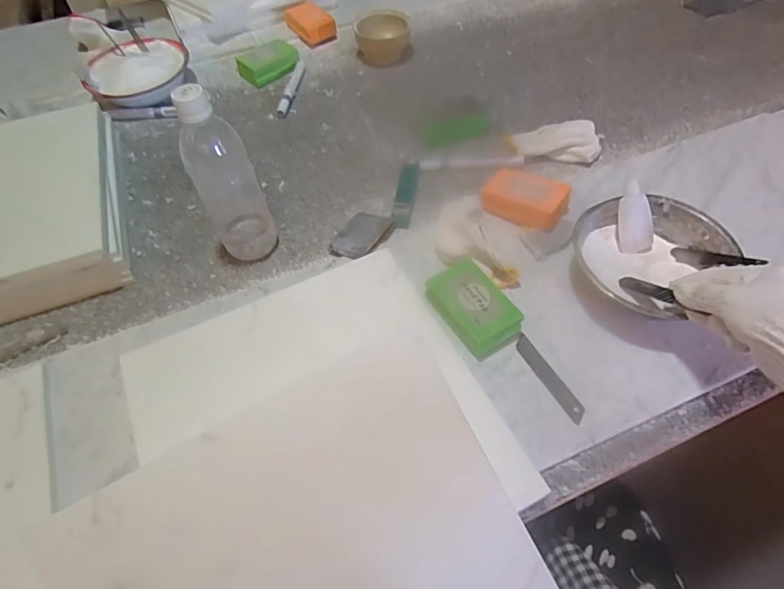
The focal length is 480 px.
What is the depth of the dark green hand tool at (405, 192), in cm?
62.9
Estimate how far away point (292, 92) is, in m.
0.778
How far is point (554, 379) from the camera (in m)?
0.469
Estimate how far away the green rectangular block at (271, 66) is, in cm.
81.3
